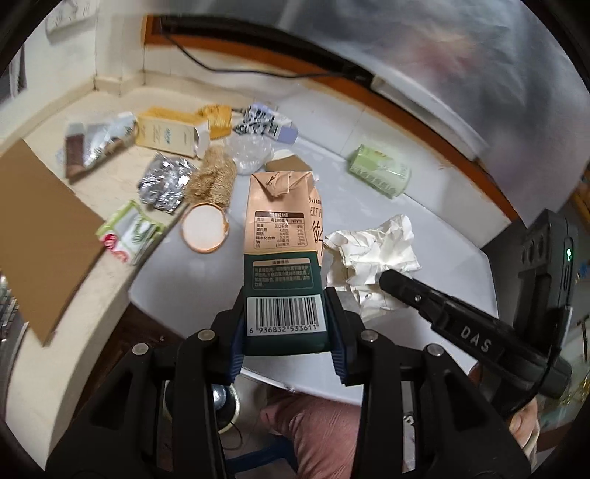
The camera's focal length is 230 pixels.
<question>Does the camera see the peach-and-green milk carton at pixel [284, 235] from a shorter distance than the spot at pixel [451, 152]?
A: No
B: Yes</question>
<answer>B: Yes</answer>
<question>Does the camera see the spot at pixel [101, 269] from a shorter distance than the spot at pixel [407, 174]?
A: Yes
B: No</question>
<answer>A: Yes</answer>
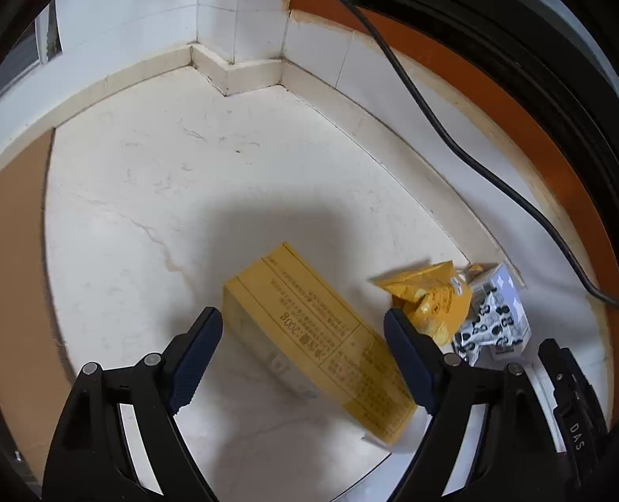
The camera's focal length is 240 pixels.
<question>Does the camera see the black-and-white printed wrapper at pixel [489, 329] from a shorter distance than the yellow carton at pixel [314, 333]?
A: No
B: Yes</question>
<answer>A: No</answer>
<question>Does the camera see the spot at pixel [286, 331] from a shorter distance than the crumpled yellow snack bag at pixel [433, 302]?
A: Yes
B: No</question>
<answer>A: Yes</answer>
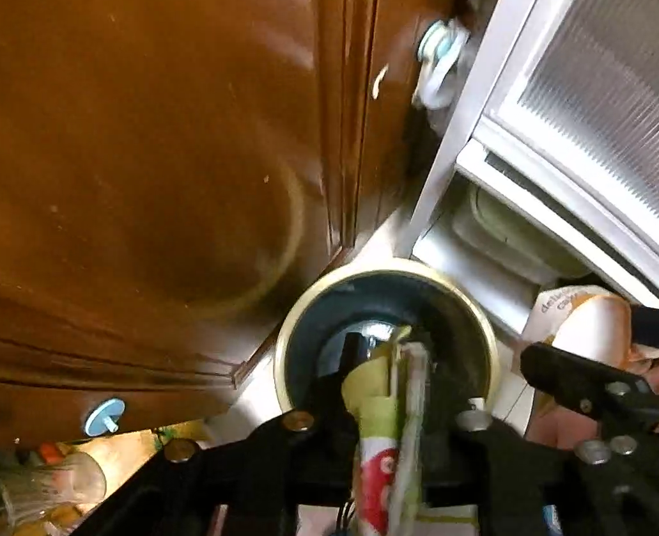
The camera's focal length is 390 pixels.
<question>Does the camera see the brown wooden cabinet door at pixel [112, 93] from a shorter distance than the spot at pixel [255, 182]?
A: Yes
B: No</question>
<answer>A: Yes</answer>
<question>Does the camera see the spot at pixel [396, 160] from a shorter distance than the spot at pixel [441, 75]?
A: Yes
B: No</question>
<answer>B: No</answer>
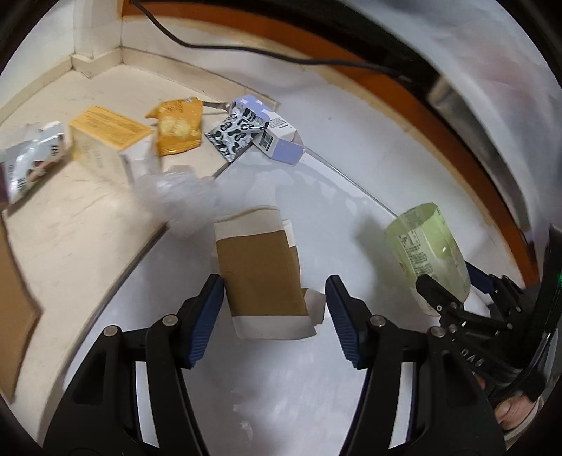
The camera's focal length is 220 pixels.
<question>Does the camera see the orange snack packet at pixel [177, 126] from a shorter distance than the spot at pixel [223, 104]?
A: No
B: Yes</question>
<answer>B: Yes</answer>
<question>Does the camera see the yellow-topped box at pixel [105, 139] from a shorter distance than the black-and-white wrapper at pixel [235, 135]?
A: Yes
B: No</question>
<answer>A: Yes</answer>
